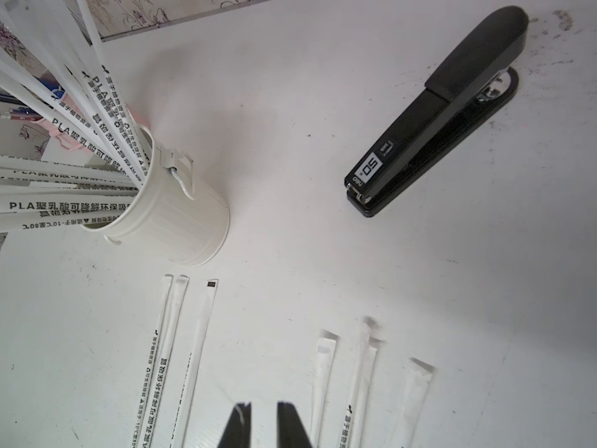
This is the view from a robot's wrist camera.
Query: How far left/right must the TCP travel to sit in line with the black stapler @ (x=472, y=84)? Answer in cm. Leave out the unit. Count right as positive.
Result: 14.4
Query: What's the image-vertical offset of the black stapler @ (x=472, y=84) from the gripper's line in the wrist camera? Answer in cm. Leave out the unit. Use signs: + is up.
Result: 9.7
Query: What advance is still needed to bring the fingertips level with the black stapler @ (x=472, y=84)? Answer in cm. Leave out the unit.
Result: 16.1
